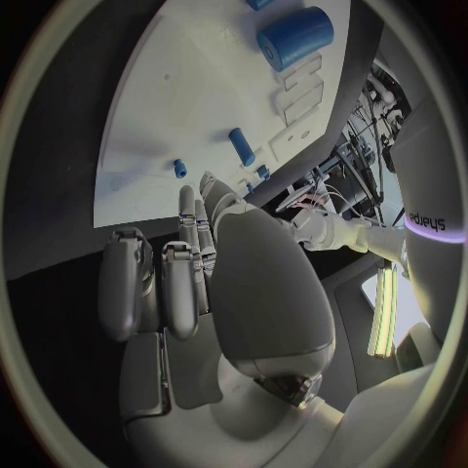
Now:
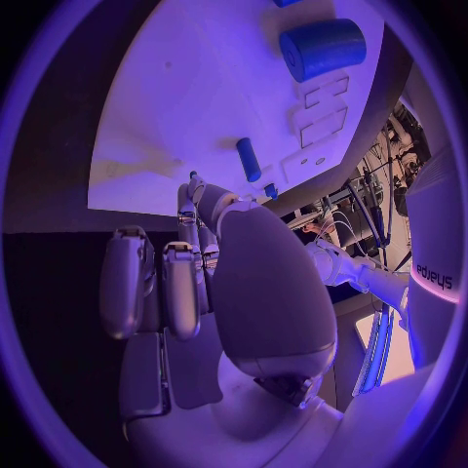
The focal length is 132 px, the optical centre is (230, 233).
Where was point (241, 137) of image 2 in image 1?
[232, 128]
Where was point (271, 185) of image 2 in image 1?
[263, 167]
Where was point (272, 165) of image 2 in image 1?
[262, 147]
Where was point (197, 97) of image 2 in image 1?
[191, 99]
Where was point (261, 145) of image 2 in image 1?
[250, 131]
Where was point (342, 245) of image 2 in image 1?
[338, 211]
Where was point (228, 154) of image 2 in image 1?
[222, 145]
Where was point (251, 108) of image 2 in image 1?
[238, 100]
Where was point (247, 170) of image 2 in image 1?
[241, 156]
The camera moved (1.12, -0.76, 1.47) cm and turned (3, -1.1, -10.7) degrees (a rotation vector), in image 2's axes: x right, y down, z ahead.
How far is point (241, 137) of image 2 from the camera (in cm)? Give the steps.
Same point in image 1: (232, 128)
Lens distortion: too large to triangulate
Depth: about 13.8 cm
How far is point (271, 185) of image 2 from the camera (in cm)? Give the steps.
Same point in image 1: (263, 167)
Lens distortion: too large to triangulate
Depth: about 26.6 cm
